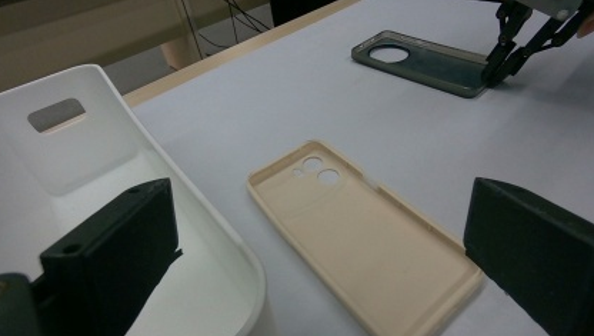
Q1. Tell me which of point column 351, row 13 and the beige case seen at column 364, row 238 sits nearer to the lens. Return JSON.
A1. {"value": "beige case seen at column 364, row 238"}

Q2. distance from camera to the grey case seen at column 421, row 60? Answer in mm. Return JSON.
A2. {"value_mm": 375}

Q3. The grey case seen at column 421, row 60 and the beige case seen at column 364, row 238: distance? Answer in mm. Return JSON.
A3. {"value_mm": 265}

